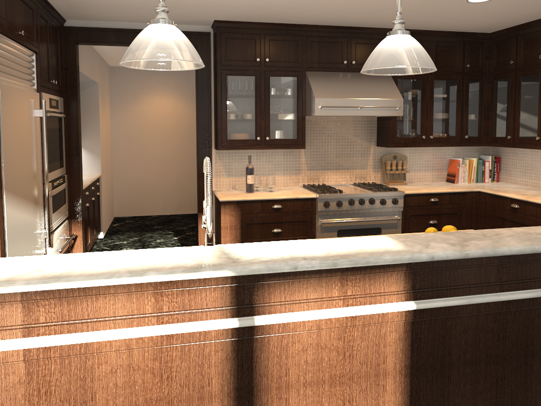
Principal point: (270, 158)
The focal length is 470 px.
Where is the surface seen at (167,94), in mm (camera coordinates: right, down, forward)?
(-1808, -1120, 8166)

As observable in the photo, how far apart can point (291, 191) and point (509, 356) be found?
297 cm

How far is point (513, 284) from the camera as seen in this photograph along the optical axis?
6.17 ft

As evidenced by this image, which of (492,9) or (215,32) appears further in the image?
(215,32)

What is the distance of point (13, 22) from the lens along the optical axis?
298cm

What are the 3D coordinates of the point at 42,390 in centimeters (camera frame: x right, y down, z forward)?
(-74, 75, 151)

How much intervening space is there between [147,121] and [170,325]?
689cm

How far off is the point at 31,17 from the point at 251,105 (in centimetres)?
205

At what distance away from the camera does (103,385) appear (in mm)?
1554

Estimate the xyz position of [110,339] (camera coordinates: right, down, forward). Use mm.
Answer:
(-524, 589, 1524)

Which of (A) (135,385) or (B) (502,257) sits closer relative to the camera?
(A) (135,385)

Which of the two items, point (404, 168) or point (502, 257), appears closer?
point (502, 257)

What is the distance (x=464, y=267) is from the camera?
5.99 feet

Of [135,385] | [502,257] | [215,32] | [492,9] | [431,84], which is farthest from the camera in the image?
[431,84]

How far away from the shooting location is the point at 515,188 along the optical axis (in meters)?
4.92

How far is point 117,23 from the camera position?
4.59 m

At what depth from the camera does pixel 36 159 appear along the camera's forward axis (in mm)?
3398

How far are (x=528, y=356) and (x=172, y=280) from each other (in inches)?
59.1

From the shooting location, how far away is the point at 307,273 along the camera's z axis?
1679 mm

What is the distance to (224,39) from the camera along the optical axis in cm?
453

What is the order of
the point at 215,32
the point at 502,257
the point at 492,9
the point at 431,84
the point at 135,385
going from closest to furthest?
the point at 135,385, the point at 502,257, the point at 492,9, the point at 215,32, the point at 431,84

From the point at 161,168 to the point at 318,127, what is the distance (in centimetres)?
399

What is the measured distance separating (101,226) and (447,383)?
565 cm
